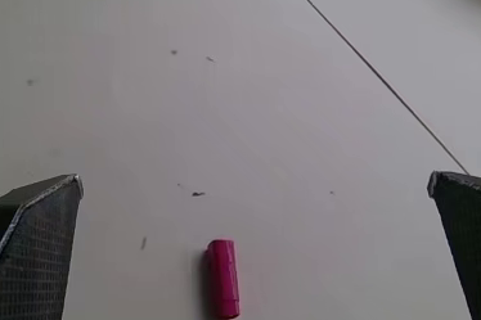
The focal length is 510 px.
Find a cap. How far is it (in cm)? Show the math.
Location: (224, 279)
Opposite edges: (219, 239), (227, 319)
Apparent size = sqrt((227 - 219)^2 + (319 - 239)^2) = 80 px
Actual size ≈ 3.3 cm
Distance from the camera = focal length * actual size / apparent size = 510 * 3.3 / 80 = 21.0 cm
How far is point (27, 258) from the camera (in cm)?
7.5
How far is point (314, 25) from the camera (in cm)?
33.7
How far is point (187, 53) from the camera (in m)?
0.285
